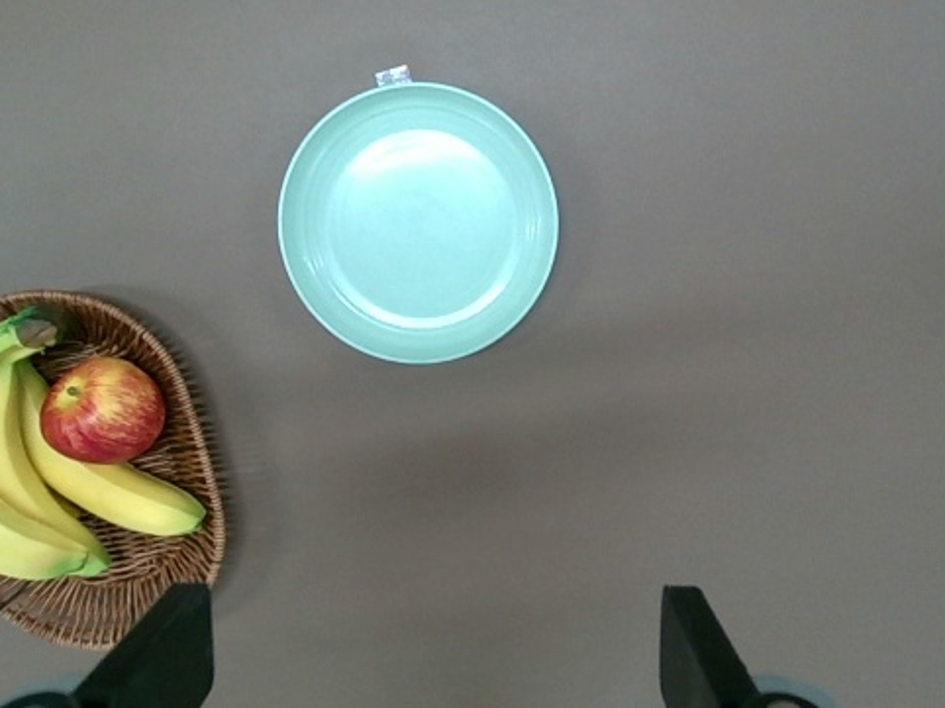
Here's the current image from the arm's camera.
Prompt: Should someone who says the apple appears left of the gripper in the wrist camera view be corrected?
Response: No

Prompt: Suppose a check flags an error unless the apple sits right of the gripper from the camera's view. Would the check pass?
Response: No

